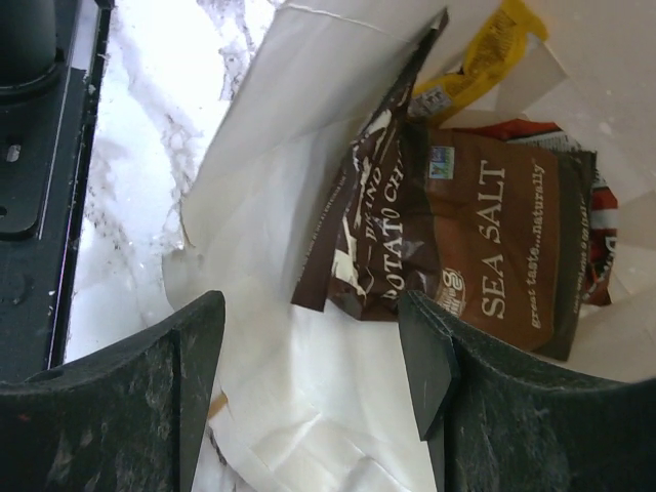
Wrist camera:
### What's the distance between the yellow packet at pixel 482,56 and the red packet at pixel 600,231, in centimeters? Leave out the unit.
16.1

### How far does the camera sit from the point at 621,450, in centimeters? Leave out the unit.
4.3

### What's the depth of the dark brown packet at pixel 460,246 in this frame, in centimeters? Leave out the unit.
29.0

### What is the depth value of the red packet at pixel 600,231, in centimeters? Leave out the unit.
31.0

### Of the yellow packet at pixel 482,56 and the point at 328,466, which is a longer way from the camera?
yellow packet at pixel 482,56

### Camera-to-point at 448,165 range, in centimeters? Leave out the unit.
31.0

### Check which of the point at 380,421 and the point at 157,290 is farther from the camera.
point at 380,421

